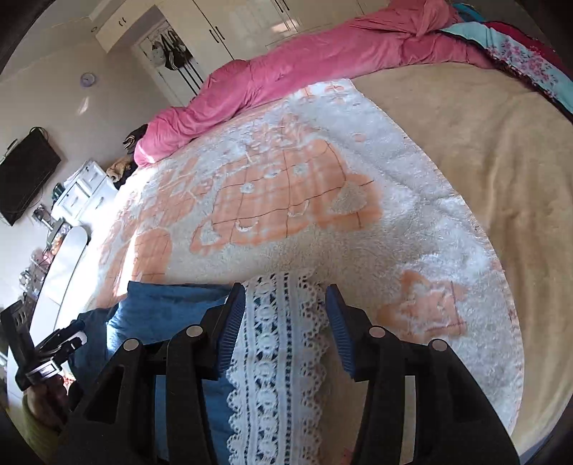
> From where the camera sits, does the surface at (423, 263) lie nearer than the surface at (235, 324)? (yes/no)
no
> Depth-wise, which is further back, the surface at (267, 91) or the surface at (185, 145)?
the surface at (185, 145)
> Which one is closer to the lens, the surface at (303, 241) or the surface at (240, 123), in this image?
the surface at (303, 241)
